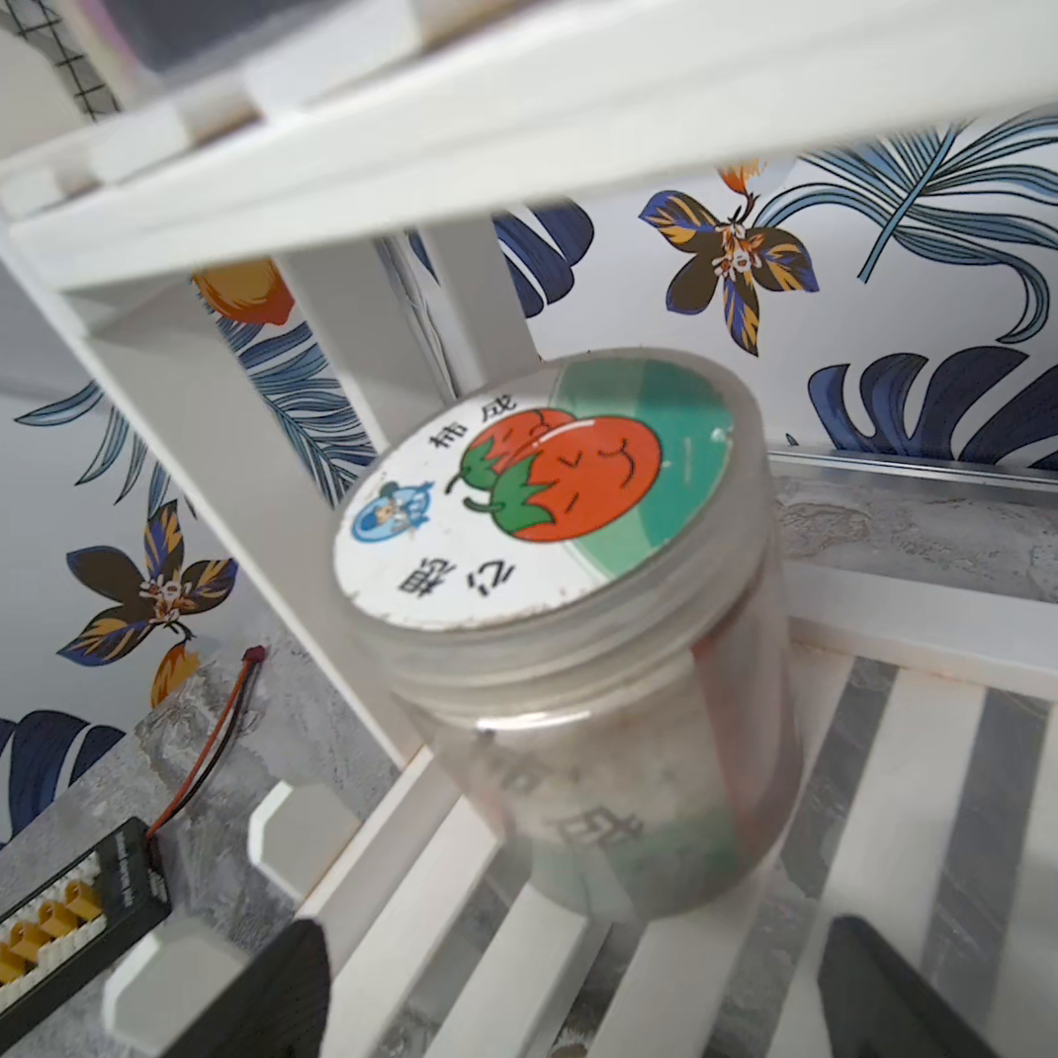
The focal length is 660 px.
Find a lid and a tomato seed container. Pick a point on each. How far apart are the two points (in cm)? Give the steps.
Lid: pixel (548, 484), depth ≈ 11.6 cm
Tomato seed container: pixel (555, 541), depth ≈ 10.5 cm
Offset across the image ≈ 1.0 cm
Depth offset = 11.6 - 10.5 = 1.1 cm
Distance = √(offset across the image² + depth offset²) = √(1.0² + 1.1²) = 1.5 cm
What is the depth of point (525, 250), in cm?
51.5
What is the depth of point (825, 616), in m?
0.178
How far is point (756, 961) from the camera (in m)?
0.136
